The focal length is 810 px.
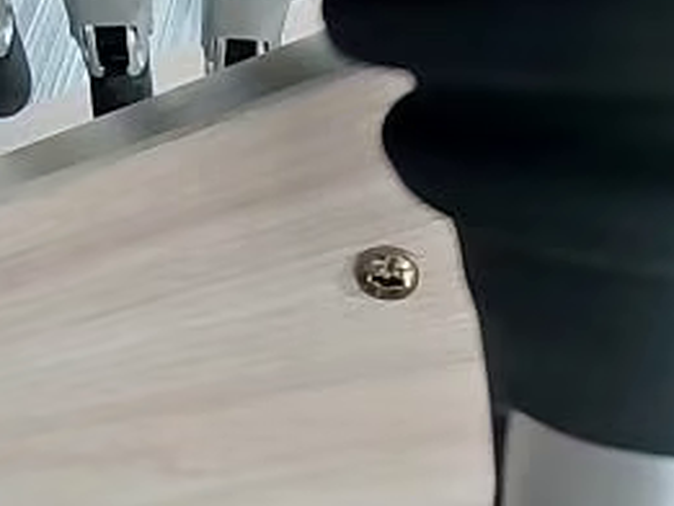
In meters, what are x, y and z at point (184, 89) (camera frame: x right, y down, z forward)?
(-0.025, -0.026, 0.131)

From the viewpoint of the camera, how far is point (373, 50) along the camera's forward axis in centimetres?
6.4

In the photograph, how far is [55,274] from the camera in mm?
139

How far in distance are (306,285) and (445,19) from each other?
0.081 m

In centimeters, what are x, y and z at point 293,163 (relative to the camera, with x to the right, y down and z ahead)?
(-0.7, -1.3, 12.2)

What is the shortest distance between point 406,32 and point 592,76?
0.013 meters

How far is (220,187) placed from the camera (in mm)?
126

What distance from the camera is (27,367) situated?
0.154m

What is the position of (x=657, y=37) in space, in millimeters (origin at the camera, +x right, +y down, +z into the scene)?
(18, -12, 53)

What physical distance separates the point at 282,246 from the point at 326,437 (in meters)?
0.045

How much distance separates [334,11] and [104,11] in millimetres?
105

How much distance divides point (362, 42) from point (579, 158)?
18 mm

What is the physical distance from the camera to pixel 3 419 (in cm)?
16.3

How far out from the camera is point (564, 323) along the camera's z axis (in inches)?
2.57

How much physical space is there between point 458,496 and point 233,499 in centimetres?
4.7

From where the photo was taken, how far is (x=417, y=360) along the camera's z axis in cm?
14.2

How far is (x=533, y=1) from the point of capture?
5.4 cm

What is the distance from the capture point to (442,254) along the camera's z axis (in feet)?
0.424
